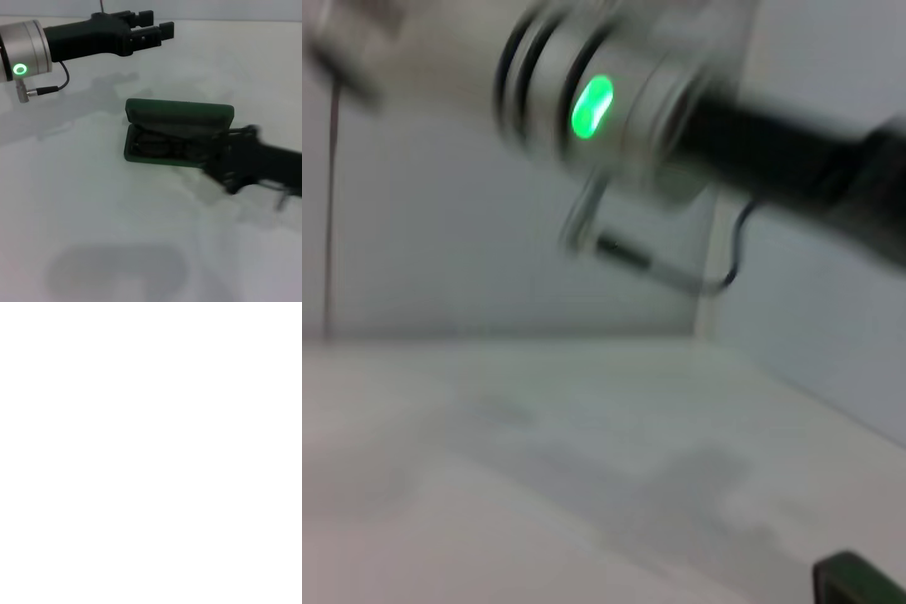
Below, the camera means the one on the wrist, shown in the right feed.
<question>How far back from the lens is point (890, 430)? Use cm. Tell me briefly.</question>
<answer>The camera sees point (890, 430) at a depth of 60.3cm.</answer>
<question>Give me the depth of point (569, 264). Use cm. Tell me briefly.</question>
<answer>Point (569, 264) is at a depth of 71.4cm.</answer>
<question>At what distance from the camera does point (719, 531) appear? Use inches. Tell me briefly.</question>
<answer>From where the picture was taken, point (719, 531) is about 17.5in away.</answer>
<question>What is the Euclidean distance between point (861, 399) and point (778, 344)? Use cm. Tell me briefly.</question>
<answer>The vector from point (861, 399) to point (778, 344) has a length of 10.5cm.</answer>
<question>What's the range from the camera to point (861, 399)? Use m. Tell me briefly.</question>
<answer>The depth of point (861, 399) is 0.627m.</answer>
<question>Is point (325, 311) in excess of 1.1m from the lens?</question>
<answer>Nope.</answer>
